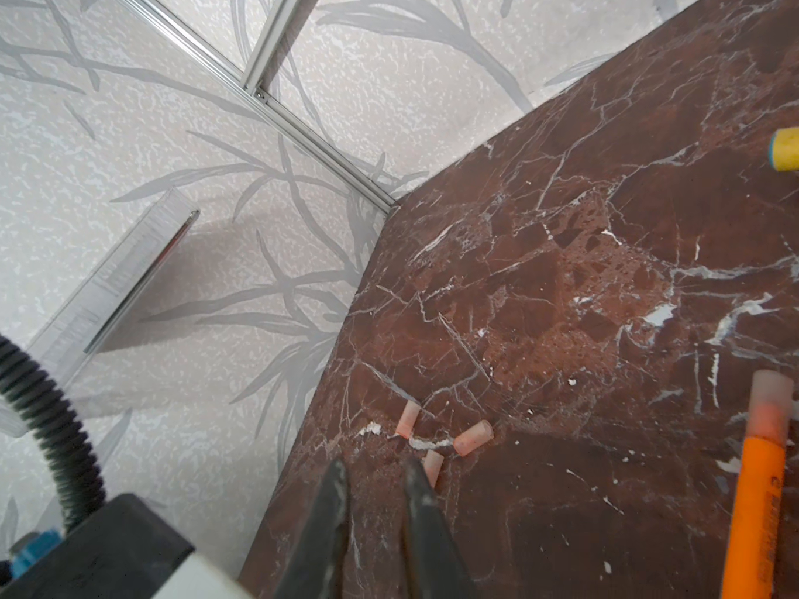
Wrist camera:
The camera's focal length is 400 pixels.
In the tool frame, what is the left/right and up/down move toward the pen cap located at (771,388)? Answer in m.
Right by 0.215 meters / down by 0.066 meters
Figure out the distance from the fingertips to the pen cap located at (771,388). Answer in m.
Approximately 0.243 meters
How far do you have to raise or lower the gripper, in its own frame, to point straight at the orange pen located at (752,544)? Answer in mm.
Down by 109 millimeters
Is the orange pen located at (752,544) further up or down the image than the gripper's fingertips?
Down
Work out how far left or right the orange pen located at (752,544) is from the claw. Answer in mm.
Right by 180 millimeters
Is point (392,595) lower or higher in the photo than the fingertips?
Lower
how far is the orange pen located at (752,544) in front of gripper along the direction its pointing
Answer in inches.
Approximately 1.7 inches
